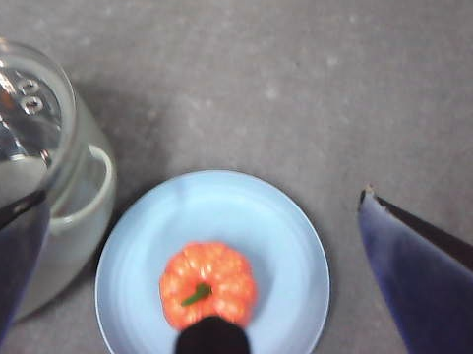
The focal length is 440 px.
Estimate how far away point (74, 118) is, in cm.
35.5
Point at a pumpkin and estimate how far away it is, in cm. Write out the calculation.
Position in the image: (207, 280)
Opposite edges: (159, 287), (253, 281)
Apparent span = √((253 − 159)² + (287 − 281)²) = 94 px
Real span ≈ 7.4 cm
Distance from the camera = focal length × real span / apparent span = 440 × 7.4 / 94 = 34.6 cm
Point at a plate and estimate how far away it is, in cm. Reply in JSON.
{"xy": [276, 246], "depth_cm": 40.8}
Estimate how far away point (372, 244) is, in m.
0.12
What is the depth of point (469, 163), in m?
0.44
